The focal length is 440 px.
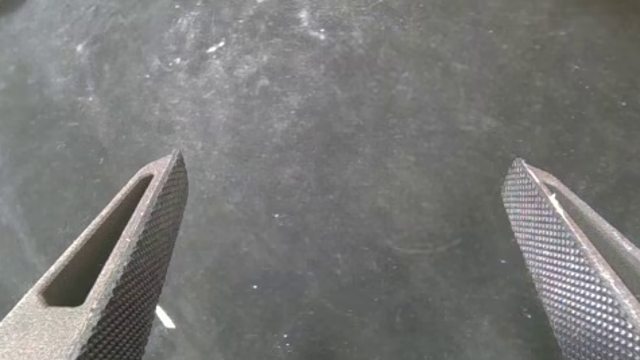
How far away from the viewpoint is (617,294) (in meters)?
0.082

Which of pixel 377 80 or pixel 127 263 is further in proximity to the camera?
pixel 377 80

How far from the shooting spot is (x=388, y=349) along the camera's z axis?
188mm

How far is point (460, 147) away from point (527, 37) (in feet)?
0.177

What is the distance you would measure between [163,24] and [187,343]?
0.592 ft

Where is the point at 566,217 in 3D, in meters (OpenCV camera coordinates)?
(0.057, 0.009, 0.102)

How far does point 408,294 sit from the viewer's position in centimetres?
18.9

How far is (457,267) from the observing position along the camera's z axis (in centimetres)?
18.4

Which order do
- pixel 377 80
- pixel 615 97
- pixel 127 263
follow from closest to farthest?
pixel 127 263 → pixel 615 97 → pixel 377 80

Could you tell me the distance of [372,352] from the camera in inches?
7.48

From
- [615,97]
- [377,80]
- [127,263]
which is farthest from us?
[377,80]

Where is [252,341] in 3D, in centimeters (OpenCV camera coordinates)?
(-3.3, 7.9, 20.9)

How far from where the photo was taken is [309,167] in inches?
8.36

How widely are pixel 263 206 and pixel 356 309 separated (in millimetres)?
67

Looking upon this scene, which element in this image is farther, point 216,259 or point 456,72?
point 216,259

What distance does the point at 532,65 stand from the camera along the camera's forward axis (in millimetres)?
185

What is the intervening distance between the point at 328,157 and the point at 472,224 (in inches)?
2.82

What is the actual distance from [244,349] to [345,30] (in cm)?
16.4

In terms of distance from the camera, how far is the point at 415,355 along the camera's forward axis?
18.4 cm

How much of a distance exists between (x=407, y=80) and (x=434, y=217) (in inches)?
2.52

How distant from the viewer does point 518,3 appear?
0.627 feet

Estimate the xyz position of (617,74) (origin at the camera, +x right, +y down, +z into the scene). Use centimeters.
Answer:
(11.7, -4.1, 17.4)

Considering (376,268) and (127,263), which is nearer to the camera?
(127,263)
